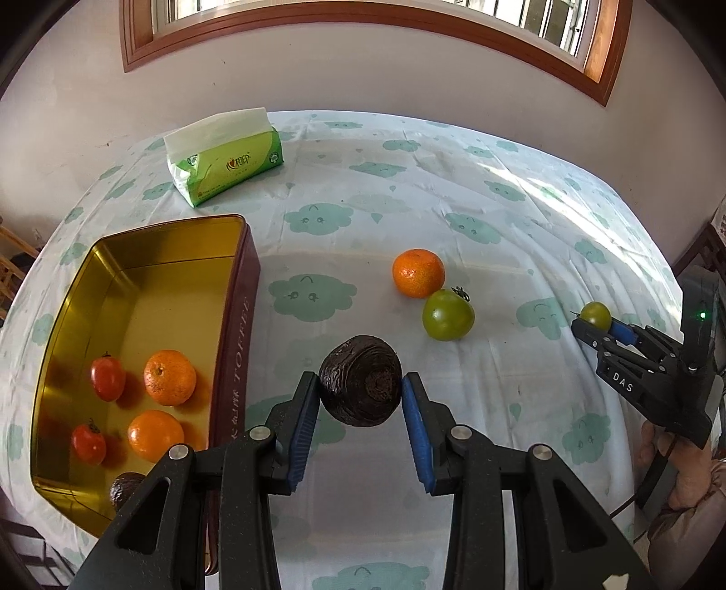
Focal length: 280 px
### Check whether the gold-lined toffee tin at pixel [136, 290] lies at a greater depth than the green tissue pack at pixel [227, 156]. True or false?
False.

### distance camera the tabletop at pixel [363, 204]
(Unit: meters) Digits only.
0.284

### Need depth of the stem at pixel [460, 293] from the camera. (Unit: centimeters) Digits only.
19.0

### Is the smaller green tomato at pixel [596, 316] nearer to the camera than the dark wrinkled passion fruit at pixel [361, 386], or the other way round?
dark wrinkled passion fruit

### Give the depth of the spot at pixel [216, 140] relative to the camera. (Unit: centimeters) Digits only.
24.3

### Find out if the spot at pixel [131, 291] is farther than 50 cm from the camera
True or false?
False.

